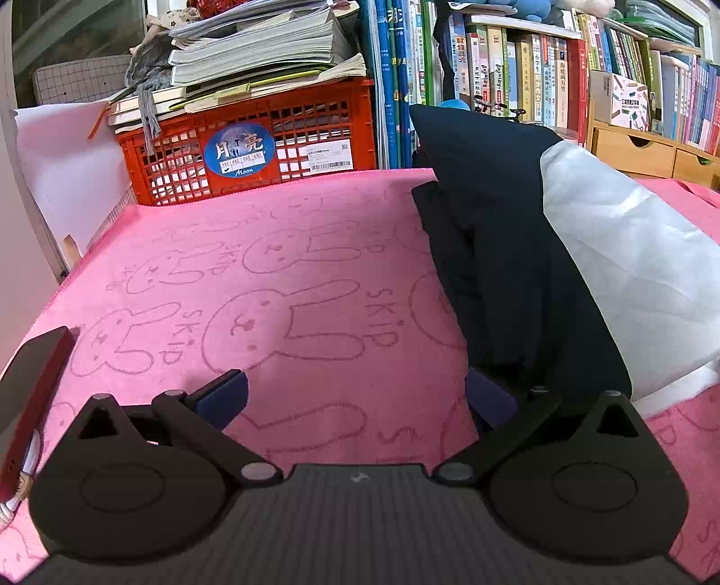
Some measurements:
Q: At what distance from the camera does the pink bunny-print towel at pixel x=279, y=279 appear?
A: 0.235m
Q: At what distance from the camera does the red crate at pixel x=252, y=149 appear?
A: 0.398m
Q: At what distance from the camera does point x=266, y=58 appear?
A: 0.286m
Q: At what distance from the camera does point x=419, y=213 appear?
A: 0.306m
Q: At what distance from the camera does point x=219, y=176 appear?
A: 0.415m
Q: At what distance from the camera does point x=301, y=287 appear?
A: 0.224m
